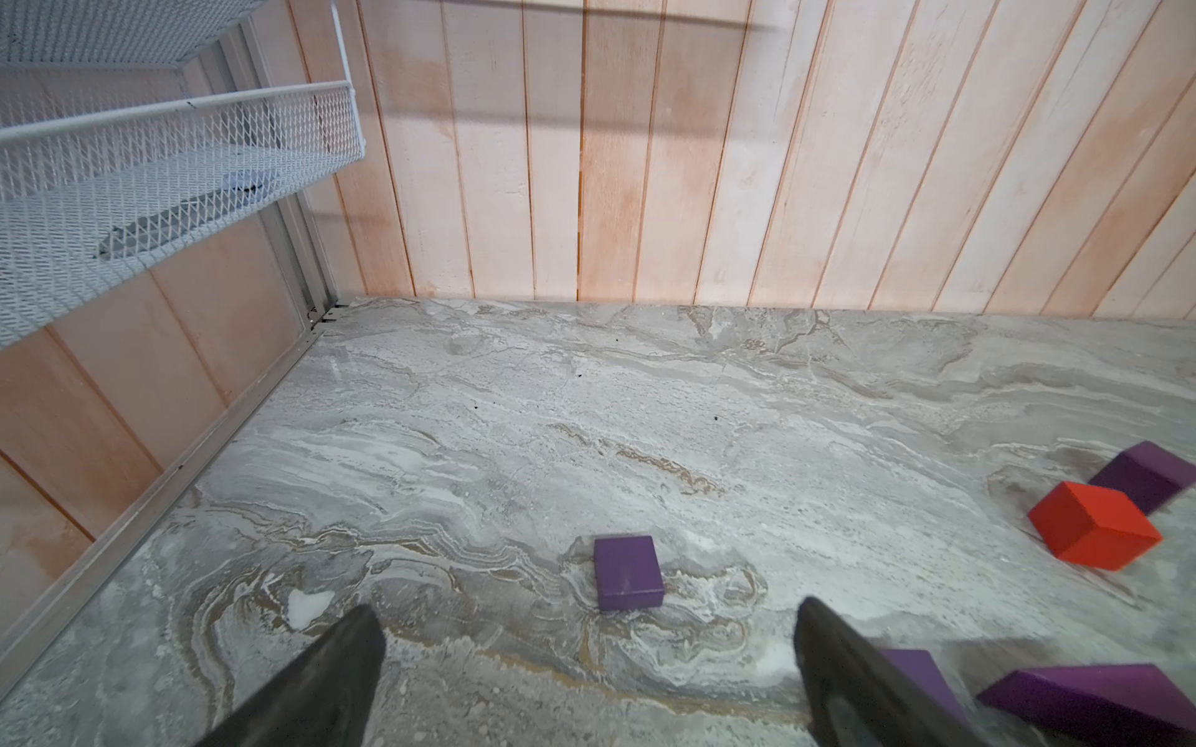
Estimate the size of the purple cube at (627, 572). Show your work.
Physical size ≈ 3.0 cm
Edges: (596, 575), (659, 569)
Size in the image = √((659 − 596)² + (575 − 569)²) = 63 px
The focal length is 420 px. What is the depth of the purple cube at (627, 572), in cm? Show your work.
Distance = focal length × physical size ÷ size in the image = 420 × 3.0 ÷ 63 = 20.0 cm
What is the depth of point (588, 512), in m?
0.244
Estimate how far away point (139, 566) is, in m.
0.210
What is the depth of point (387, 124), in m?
0.383
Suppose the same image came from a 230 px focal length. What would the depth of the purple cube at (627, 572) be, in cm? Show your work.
Distance = focal length × physical size ÷ size in the image = 230 × 3.0 ÷ 63 = 11.0 cm
